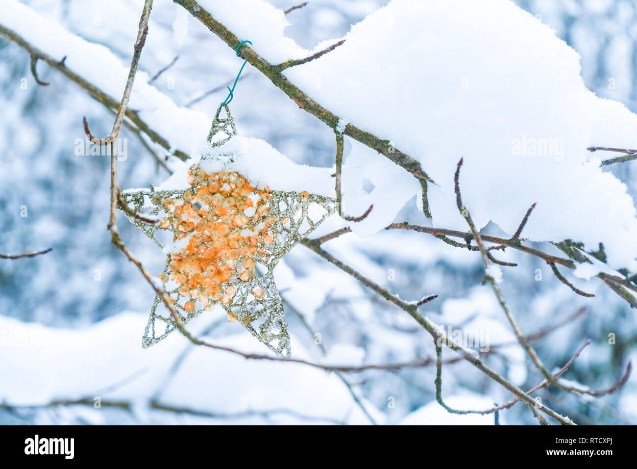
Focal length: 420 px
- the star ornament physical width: 13.0 cm.
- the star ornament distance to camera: 27.0 cm.
